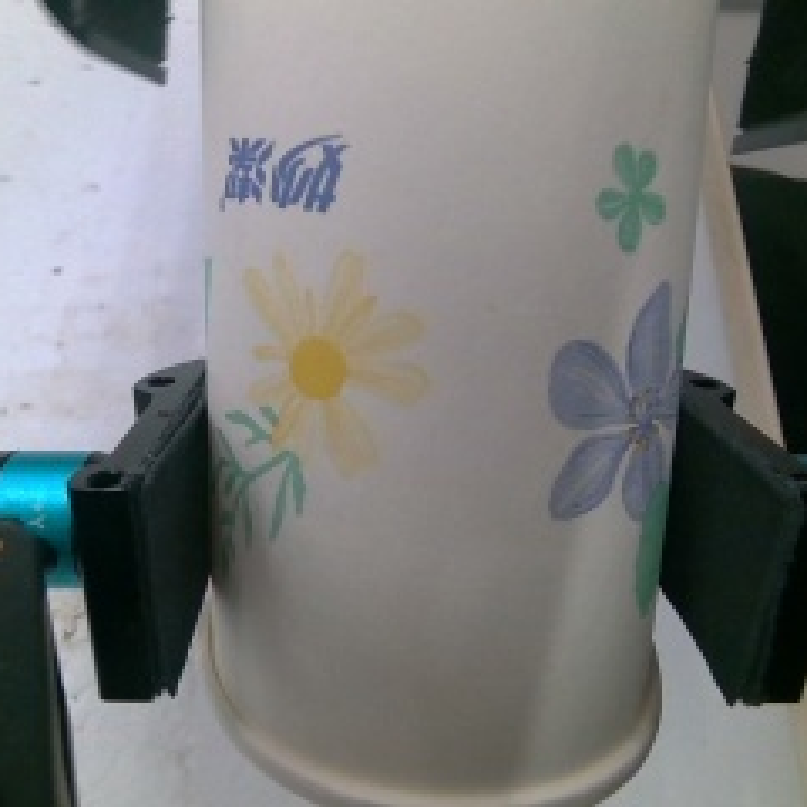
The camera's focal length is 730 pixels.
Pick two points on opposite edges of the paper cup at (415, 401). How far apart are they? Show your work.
True span ≈ 5.2 cm
Edge pixels: (210, 401), (674, 401)
Span in pixels = 674 - 210 = 464 px
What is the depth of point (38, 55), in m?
0.266
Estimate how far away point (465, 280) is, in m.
0.069
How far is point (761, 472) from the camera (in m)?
0.076
